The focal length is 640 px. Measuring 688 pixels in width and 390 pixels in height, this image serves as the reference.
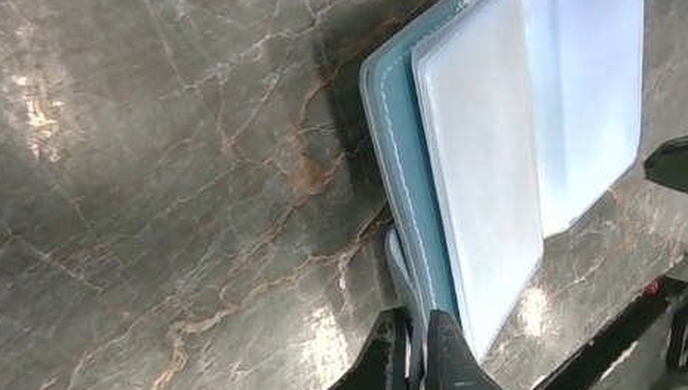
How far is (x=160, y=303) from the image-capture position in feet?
0.46

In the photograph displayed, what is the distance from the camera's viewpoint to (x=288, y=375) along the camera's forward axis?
169 millimetres

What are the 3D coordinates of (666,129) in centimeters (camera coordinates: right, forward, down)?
(15.8, 29.9, -3.2)

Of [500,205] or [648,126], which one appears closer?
[500,205]

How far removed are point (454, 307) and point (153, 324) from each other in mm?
79

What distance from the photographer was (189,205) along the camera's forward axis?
139 mm

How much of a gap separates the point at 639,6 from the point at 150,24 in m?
0.18

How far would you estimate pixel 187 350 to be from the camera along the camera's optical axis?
14.6 cm

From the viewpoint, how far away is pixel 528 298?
0.24m

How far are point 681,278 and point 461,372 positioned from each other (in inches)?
13.03

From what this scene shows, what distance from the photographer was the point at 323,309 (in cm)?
17.2

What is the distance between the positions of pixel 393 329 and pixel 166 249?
5.0 centimetres

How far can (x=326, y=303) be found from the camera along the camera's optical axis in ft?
0.56

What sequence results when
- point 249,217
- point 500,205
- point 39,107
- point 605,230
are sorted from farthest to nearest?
point 605,230 > point 500,205 > point 249,217 > point 39,107

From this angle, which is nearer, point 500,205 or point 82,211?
point 82,211

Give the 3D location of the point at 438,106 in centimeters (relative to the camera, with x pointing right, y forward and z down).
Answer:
(2.2, 14.9, -2.0)

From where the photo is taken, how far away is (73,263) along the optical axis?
125mm

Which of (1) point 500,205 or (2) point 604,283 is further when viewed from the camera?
(2) point 604,283

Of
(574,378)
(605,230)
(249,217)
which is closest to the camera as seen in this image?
(249,217)

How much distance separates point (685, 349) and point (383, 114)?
0.35 meters

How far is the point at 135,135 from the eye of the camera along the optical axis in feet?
0.42

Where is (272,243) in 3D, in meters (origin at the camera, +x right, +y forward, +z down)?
(-0.016, 0.155, 0.012)

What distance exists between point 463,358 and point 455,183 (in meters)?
0.06
